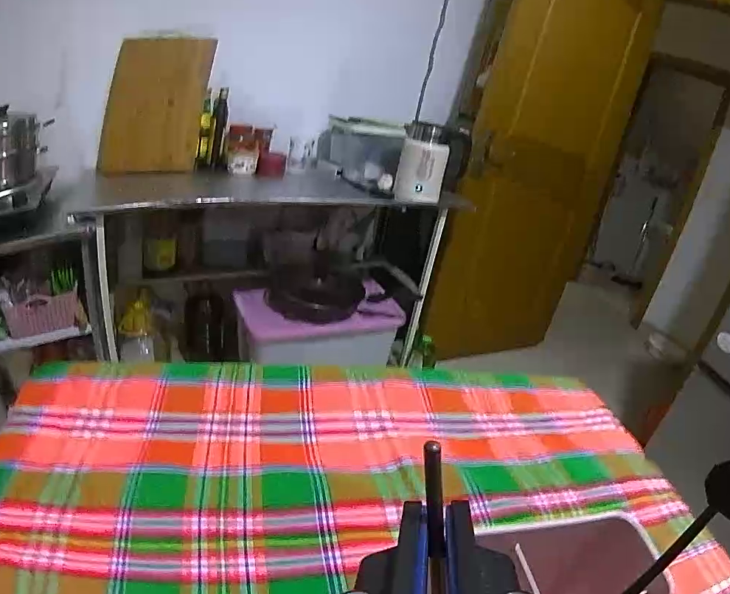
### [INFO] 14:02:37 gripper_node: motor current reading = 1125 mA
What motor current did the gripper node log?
The gripper node logged a motor current of 1125 mA.

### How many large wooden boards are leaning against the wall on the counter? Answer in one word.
One

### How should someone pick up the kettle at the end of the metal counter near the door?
Hold it by its dark handle and keep it upright in case there is hot water inside.

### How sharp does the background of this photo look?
Somewhat soft and blurry

### Is the plaid table @ (150, 508) more in the foreground than the pink tray @ (593, 560)?
No

### i need the depth for the spot at pixel (112, 298)
Answer in centimeters.
124 cm

